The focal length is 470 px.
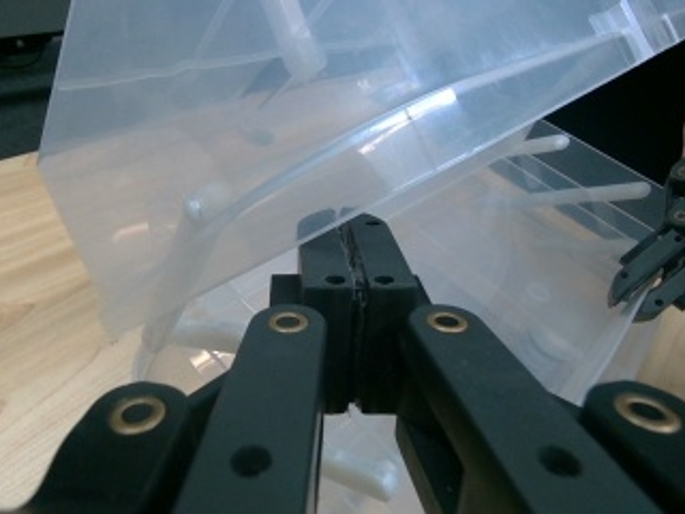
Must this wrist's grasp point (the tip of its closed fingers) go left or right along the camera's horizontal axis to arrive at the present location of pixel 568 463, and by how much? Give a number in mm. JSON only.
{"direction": "right", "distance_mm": 29}

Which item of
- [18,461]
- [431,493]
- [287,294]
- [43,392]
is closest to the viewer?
[431,493]

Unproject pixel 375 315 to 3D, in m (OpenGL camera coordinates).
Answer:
(0.006, -0.011, -0.087)

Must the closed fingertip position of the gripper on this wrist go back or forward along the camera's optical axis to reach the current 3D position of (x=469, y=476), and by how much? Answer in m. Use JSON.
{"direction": "back", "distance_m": 0.049}

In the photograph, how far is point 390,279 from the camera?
0.298ft

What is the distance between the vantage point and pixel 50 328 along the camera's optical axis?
31.4cm

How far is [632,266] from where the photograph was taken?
8.95 inches

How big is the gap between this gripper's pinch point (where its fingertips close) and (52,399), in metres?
0.27

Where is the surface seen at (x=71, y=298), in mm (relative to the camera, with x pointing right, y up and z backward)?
(-205, -32, -335)

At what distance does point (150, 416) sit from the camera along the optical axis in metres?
0.06

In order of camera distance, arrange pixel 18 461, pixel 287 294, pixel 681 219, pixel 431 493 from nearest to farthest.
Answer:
pixel 431 493 → pixel 287 294 → pixel 681 219 → pixel 18 461

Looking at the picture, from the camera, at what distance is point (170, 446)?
53mm

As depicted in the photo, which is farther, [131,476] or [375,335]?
[375,335]

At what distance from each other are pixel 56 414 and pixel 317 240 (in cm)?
26.1

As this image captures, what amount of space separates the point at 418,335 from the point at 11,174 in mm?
473

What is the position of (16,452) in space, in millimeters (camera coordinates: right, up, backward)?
(-191, -115, -255)

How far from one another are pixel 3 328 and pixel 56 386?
0.06 meters

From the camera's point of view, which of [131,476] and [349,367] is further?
[349,367]

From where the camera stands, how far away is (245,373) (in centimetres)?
6.5

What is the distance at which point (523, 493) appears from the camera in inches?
1.87

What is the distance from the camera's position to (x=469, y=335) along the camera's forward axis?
0.08m

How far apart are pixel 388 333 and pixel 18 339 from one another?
1.048ft

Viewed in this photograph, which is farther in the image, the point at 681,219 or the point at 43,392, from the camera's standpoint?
the point at 43,392

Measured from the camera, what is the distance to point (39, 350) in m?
0.30

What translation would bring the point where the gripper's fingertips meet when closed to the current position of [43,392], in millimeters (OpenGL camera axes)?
(-188, -92, -175)

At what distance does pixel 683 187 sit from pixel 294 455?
25.2cm
